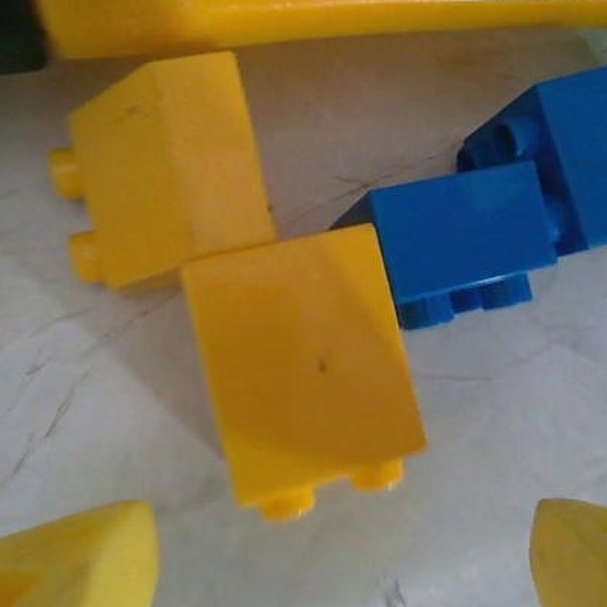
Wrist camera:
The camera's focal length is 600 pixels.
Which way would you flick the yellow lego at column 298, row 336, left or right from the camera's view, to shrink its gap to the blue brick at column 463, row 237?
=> Right.
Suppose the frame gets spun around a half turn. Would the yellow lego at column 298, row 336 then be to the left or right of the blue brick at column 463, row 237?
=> Right.
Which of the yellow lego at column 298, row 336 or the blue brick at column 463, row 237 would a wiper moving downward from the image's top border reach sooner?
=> The blue brick.
